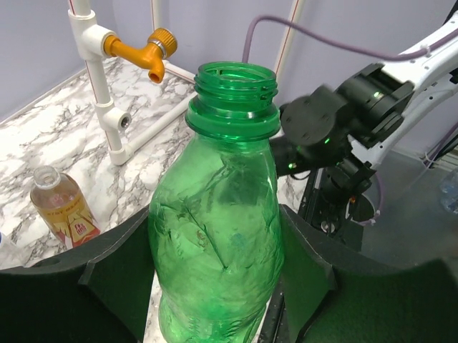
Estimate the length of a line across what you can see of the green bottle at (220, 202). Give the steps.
Real size ≈ 5.3 cm
Opposite edges: (150, 204), (277, 201)
Size in the image = sqrt((277 - 150)^2 + (204 - 201)^2) = 127 px
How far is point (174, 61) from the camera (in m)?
0.92
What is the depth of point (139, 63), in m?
0.39
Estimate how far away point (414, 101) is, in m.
0.46
